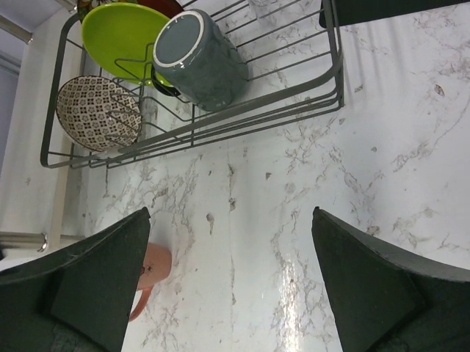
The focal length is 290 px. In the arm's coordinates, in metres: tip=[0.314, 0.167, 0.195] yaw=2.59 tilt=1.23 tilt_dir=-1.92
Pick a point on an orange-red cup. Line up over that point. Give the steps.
Orange-red cup: at (151, 271)
Going straight down, the gripper lands at: (317, 241)
Error right in the image ≈ -0.194 m
Error up in the image ≈ -0.029 m
Image right, in the arm's axes = (cos(yaw), sin(yaw)) = (cos(2.59), sin(2.59)) = (-0.852, 0.524)
Image up, in the arm's axes = (-sin(yaw), cos(yaw)) = (-0.524, -0.852)
Move = error right × image right + error up × image up = -0.194 × (-0.852, 0.524) + (-0.029) × (-0.524, -0.852) = (0.180, -0.077) m
New position = tip + move = (0.314, 0.167) + (0.180, -0.077) = (0.494, 0.090) m
Length of the move = √(0.180² + (-0.077)²) = 0.196 m
Lined up before the move (within 0.02 m)? 0.196 ≥ 0.02, so no
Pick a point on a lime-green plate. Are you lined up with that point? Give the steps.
Lime-green plate: at (121, 34)
Going straight down, the gripper lands at: (317, 241)
Error right in the image ≈ -0.197 m
Error up in the image ≈ 0.267 m
Image right, in the arm's axes = (cos(yaw), sin(yaw)) = (cos(2.59), sin(2.59)) = (-0.852, 0.524)
Image up, in the arm's axes = (-sin(yaw), cos(yaw)) = (-0.524, -0.852)
Move = error right × image right + error up × image up = -0.197 × (-0.852, 0.524) + 0.267 × (-0.524, -0.852) = (0.028, -0.331) m
New position = tip + move = (0.314, 0.167) + (0.028, -0.331) = (0.342, -0.164) m
Length of the move = √(0.028² + (-0.331)²) = 0.332 m
Lined up (within 0.02 m)? 0.332 ≥ 0.02, so no
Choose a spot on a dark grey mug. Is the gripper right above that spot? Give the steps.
Dark grey mug: at (202, 59)
Going straight down, the gripper lands at: (317, 241)
Error right in the image ≈ -0.076 m
Error up in the image ≈ 0.186 m
Image right, in the arm's axes = (cos(yaw), sin(yaw)) = (cos(2.59), sin(2.59)) = (-0.852, 0.524)
Image up, in the arm's axes = (-sin(yaw), cos(yaw)) = (-0.524, -0.852)
Move = error right × image right + error up × image up = -0.076 × (-0.852, 0.524) + 0.186 × (-0.524, -0.852) = (-0.033, -0.198) m
New position = tip + move = (0.314, 0.167) + (-0.033, -0.198) = (0.281, -0.031) m
Length of the move = √((-0.033)² + (-0.198)²) = 0.201 m
Lined up (within 0.02 m)? 0.201 ≥ 0.02, so no
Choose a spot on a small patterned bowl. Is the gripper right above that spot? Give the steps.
Small patterned bowl: at (99, 114)
Going straight down, the gripper lands at: (317, 241)
Error right in the image ≈ -0.306 m
Error up in the image ≈ 0.207 m
Image right, in the arm's axes = (cos(yaw), sin(yaw)) = (cos(2.59), sin(2.59)) = (-0.852, 0.524)
Image up, in the arm's axes = (-sin(yaw), cos(yaw)) = (-0.524, -0.852)
Move = error right × image right + error up × image up = -0.306 × (-0.852, 0.524) + 0.207 × (-0.524, -0.852) = (0.152, -0.337) m
New position = tip + move = (0.314, 0.167) + (0.152, -0.337) = (0.466, -0.170) m
Length of the move = √(0.152² + (-0.337)²) = 0.370 m
Lined up (within 0.02 m)? 0.370 ≥ 0.02, so no
